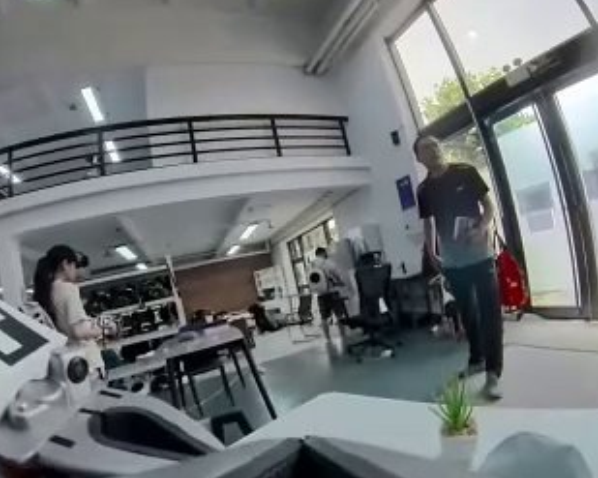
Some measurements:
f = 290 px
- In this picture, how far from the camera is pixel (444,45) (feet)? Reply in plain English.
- Its depth is about 10.9 ft.
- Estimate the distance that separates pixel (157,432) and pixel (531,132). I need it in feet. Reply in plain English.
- About 12.4 ft, straight-line.
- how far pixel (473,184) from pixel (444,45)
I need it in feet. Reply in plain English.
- 9.2 ft or so.
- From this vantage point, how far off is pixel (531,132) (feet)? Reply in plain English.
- Somewhere near 8.5 ft.
